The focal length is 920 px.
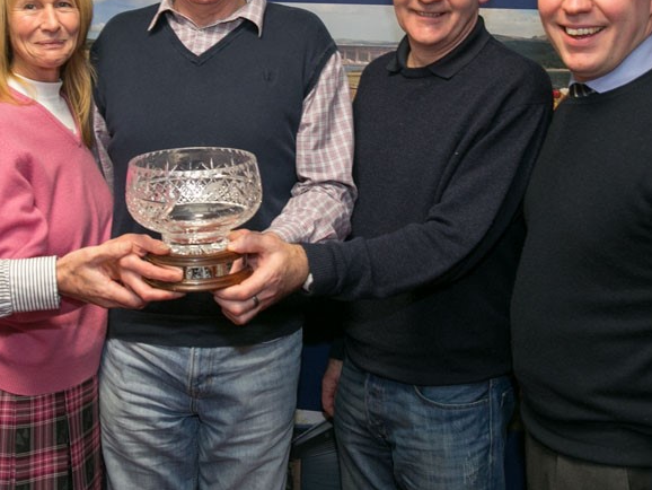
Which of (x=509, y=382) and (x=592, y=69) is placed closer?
(x=592, y=69)

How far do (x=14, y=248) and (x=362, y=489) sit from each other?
3.16ft

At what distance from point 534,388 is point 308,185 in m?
0.63

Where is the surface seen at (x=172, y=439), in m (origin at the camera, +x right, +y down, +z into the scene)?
(-0.34, 0.43, 2.08)

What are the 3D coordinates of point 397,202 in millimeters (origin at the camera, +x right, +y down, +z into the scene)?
(155, -93, 2024)

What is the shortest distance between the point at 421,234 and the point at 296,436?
976mm

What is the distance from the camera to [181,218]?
1.81m

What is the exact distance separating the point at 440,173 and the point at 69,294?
806 millimetres

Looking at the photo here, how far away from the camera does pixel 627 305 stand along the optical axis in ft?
5.38

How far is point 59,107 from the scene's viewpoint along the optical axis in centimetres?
210

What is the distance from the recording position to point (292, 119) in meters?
2.04

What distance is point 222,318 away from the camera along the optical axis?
2.02m

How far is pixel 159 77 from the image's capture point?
6.63 ft

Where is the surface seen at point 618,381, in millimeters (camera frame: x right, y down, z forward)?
(502, 232, 1658)

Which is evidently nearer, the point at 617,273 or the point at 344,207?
the point at 617,273

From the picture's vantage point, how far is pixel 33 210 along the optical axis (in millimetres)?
1932

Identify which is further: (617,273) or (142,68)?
(142,68)

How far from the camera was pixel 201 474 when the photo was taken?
217 cm

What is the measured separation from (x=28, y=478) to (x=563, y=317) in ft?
3.94

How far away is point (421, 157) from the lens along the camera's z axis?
199 cm

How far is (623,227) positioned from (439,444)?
0.68 meters
